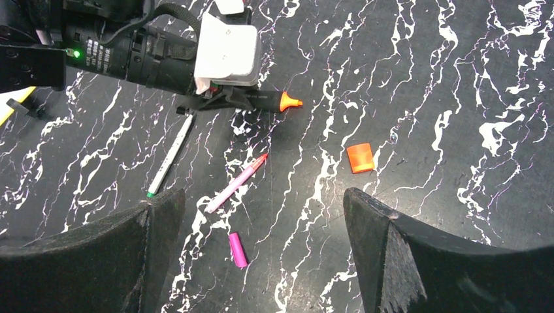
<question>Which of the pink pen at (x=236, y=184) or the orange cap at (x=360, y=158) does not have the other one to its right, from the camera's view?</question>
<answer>The orange cap</answer>
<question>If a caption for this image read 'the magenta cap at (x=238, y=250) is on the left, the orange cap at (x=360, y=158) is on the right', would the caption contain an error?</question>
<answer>No</answer>
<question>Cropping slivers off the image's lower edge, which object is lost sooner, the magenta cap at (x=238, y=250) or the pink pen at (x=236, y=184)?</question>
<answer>The magenta cap</answer>
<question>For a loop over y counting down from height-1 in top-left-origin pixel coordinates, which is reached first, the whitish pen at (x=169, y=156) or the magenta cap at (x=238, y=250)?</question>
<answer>The magenta cap</answer>
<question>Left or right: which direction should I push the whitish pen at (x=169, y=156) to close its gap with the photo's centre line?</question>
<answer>Right</answer>
